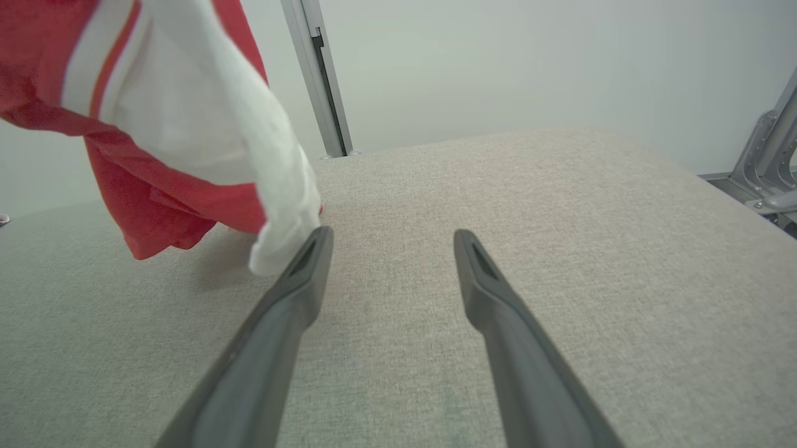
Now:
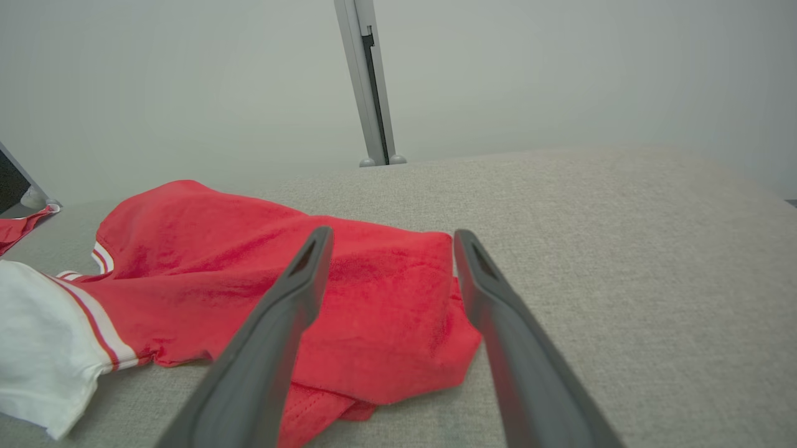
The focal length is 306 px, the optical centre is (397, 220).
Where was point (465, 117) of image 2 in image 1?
[415, 111]
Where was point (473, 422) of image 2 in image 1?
[398, 348]
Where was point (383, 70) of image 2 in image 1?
[334, 69]
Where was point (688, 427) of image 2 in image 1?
[570, 336]
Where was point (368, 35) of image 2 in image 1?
[318, 36]
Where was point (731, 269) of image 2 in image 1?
[619, 218]
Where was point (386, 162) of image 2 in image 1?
[343, 155]
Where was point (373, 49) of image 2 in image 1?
[323, 49]
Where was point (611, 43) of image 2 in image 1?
[540, 39]
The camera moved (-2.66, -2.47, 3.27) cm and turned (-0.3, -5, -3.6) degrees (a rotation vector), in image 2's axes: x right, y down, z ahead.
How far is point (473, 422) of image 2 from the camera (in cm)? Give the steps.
Same point in image 1: (398, 348)
Lens distortion: small
Without the rotation = (398, 348) rotated by (0.3, 5, 3.6) degrees = (417, 347)
Parallax in y = 347 − 422 = -75 px
Pixels from centre = 347 − 220 = 127 px
Depth = (focal length × move down − pixels from centre × move ahead) / parallax = (306 × (-2.47) − 127 × 3.27) / (-75) = (-755.82 − 415.29) / (-75) = -1171.11 / (-75) = 15.6 cm
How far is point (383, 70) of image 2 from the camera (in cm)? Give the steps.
Same point in image 1: (334, 69)
Lens distortion: small
Without the rotation = (334, 69) rotated by (0.3, 5, 3.6) degrees = (371, 66)
Parallax in x = 371 − 383 = -12 px
Pixels from centre = 371 − 397 = -26 px
Depth = (focal length × move right − pixels from centre × move ahead) / parallax = (306 × (-2.66) − (-26) × 3.27) / (-12) = (-813.96 − (-85.02)) / (-12) = -728.94 / (-12) = 60.7 cm
